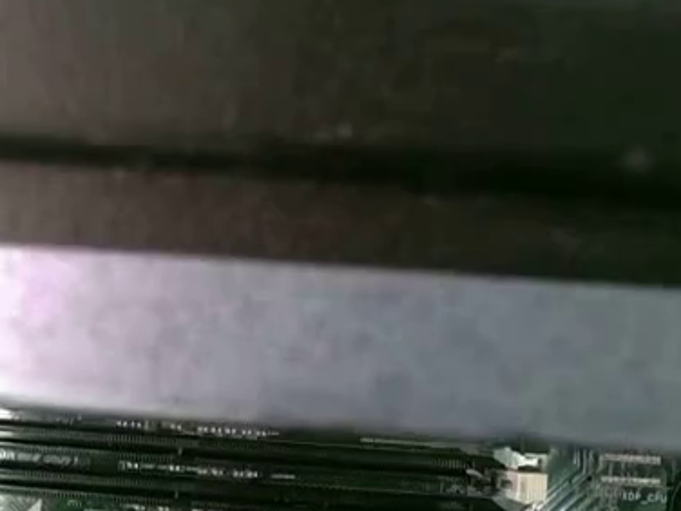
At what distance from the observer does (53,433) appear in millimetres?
162

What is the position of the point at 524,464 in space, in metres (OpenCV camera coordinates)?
(0.043, 0.049, 0.170)

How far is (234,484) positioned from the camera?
171mm

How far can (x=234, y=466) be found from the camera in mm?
171

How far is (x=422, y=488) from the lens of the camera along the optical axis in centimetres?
17.4

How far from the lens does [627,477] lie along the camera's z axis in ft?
0.59

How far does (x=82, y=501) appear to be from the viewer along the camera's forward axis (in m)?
0.17

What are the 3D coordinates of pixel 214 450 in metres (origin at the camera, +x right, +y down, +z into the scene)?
(-0.029, 0.045, 0.164)

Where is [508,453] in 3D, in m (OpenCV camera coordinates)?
(0.039, 0.046, 0.168)

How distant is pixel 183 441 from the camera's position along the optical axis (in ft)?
0.54

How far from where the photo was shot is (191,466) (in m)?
0.17

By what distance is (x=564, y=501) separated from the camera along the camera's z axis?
0.588ft
